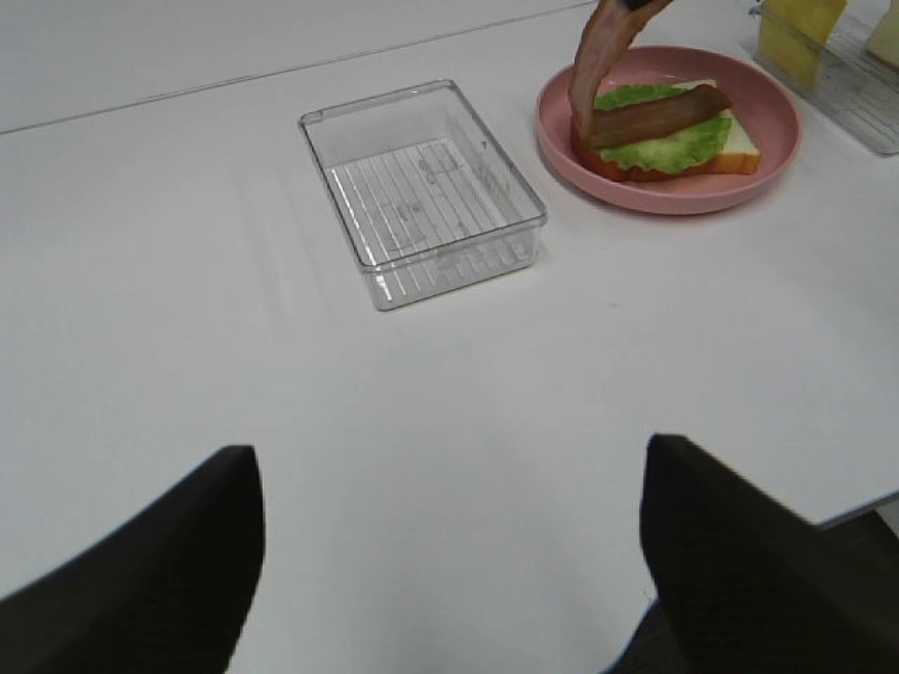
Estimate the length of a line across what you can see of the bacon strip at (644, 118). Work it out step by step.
Real span ≈ 11.6 cm
Edge pixels: (590, 132), (728, 99)
Span in the image = √((728 − 590)² + (132 − 99)²) = 142 px
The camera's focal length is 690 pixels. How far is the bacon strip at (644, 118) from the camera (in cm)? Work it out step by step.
Depth = focal length × real span ÷ span in the image = 690 × 11.6 ÷ 142 = 56.4 cm
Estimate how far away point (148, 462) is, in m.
0.405
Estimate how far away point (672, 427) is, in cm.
40.7
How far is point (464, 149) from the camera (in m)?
0.582
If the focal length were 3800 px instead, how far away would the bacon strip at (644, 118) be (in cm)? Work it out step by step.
Depth = focal length × real span ÷ span in the image = 3800 × 11.6 ÷ 142 = 310.4 cm
